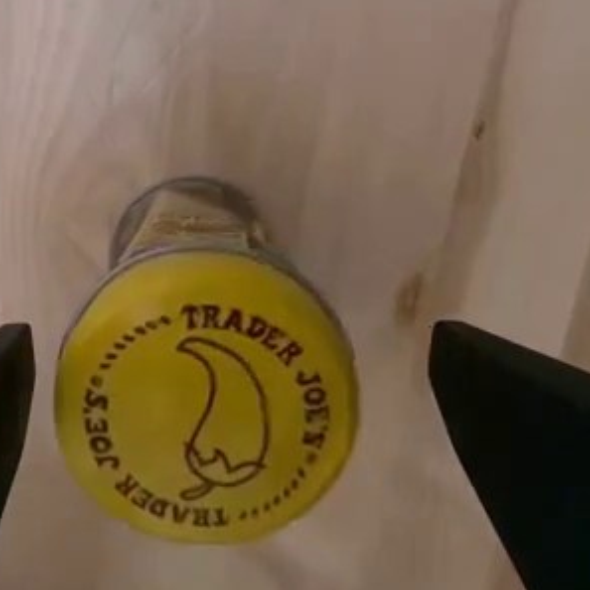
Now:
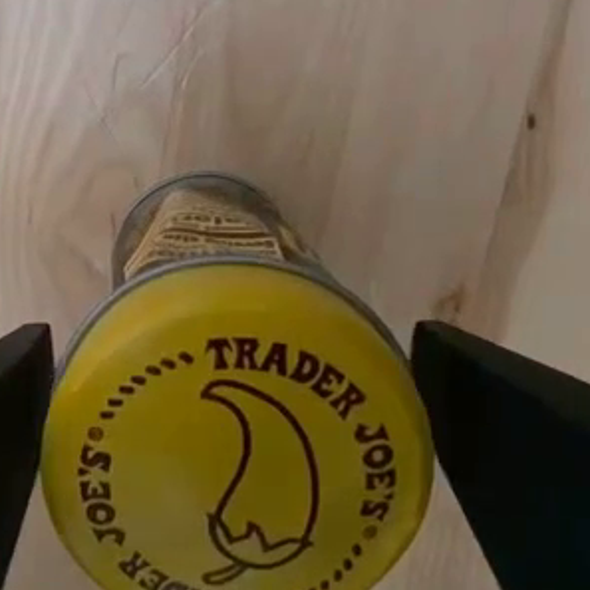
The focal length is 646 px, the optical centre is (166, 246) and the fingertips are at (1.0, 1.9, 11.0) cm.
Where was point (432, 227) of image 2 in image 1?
[393, 224]
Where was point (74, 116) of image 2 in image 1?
[76, 127]
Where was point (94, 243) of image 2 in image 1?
[94, 239]
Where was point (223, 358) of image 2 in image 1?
[193, 321]
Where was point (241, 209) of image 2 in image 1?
[220, 208]
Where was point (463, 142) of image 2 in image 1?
[419, 148]
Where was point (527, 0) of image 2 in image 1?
[473, 23]
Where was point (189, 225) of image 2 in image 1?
[173, 221]
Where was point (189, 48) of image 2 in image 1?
[177, 67]
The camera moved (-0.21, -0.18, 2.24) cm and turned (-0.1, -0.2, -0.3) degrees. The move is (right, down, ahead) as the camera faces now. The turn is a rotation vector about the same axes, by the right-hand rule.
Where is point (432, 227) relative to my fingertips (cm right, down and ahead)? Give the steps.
Same point in image 1: (393, 224)
Lens distortion: small
Without the rotation = (393, 224) rotated by (0.1, 0.2, 0.3) degrees = (396, 224)
Disparity in x = 396 - 432 = -36 px
Pixels from centre = 396 - 166 = 230 px
Depth = (focal length * move right - pixels from centre * move ahead) / disparity = (646 * (-0.21) - 230 * 2.24) / (-36) = (-135.66 - 515.2) / (-36) = -650.86 / (-36) = 18.1 cm
Right of the camera = (x - centre x) * depth / focal length = (432 - 166) * 18.1 / 646 = 7.5 cm
Down from the camera = (y - centre y) * depth / focal length = (227 - 246) * 18.1 / 646 = -0.5 cm
From the fingertips = (right, down, depth) - fingertips = (7.5, -0.5, 18.1) - (1.0, 1.9, 11.0) = (6.5, -2.4, 7.1) cm
Between the fingers? no
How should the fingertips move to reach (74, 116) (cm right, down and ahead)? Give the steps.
Same point in image 1: (76, 127)
Lens distortion: small
Without the rotation = (76, 127) rotated by (0.1, 0.2, 0.3) degrees = (79, 125)
Disparity in y = 125 - 116 = 9 px, too small to triangulate
Depth by eye ≈ 17.0 cm
Right of the camera = (x - centre x) * depth / focal length = (74 - 166) * 17.0 / 646 = -2.4 cm
Down from the camera = (y - centre y) * depth / focal length = (116 - 246) * 17.0 / 646 = -3.4 cm
From the fingertips = (right, down, depth) - fingertips = (-2.4, -3.4, 17.0) - (1.0, 1.9, 11.0) = (-3.4, -5.3, 6.0) cm
Between the fingers? no
